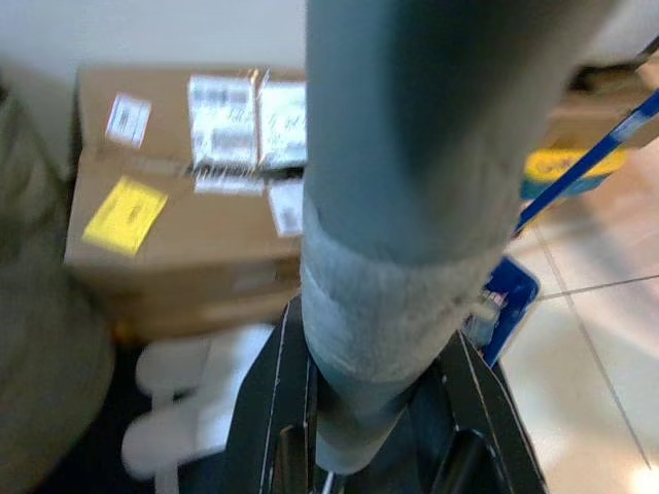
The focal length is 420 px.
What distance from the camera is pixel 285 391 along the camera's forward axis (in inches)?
2.66

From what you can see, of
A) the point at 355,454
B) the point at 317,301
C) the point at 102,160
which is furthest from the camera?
the point at 102,160

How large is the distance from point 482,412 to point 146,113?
26.51 inches

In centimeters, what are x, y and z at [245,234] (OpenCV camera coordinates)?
(-12.2, -1.9, 57.5)

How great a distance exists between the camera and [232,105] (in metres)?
0.669

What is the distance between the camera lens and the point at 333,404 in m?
0.080

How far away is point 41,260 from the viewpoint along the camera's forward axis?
1.655 feet

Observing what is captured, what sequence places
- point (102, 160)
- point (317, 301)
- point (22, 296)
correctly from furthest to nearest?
1. point (102, 160)
2. point (22, 296)
3. point (317, 301)

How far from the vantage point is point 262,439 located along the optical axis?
0.202 ft

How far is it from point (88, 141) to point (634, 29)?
0.969m

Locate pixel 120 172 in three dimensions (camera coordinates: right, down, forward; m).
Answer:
(-0.293, -0.104, 0.569)

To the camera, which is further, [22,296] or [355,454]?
[22,296]

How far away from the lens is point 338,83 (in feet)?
0.158

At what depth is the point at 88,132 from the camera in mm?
572

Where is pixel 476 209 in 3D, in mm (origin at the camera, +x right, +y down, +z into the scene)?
(18, -5, 52)

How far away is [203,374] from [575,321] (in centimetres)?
81.0

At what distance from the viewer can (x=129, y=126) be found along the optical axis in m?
0.606

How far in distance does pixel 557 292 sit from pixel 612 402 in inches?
9.86

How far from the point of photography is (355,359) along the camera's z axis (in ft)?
0.209

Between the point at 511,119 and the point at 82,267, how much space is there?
1.727 ft

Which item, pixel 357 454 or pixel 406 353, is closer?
pixel 406 353

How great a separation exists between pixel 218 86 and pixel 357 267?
0.686 metres

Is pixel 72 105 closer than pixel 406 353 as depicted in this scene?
No
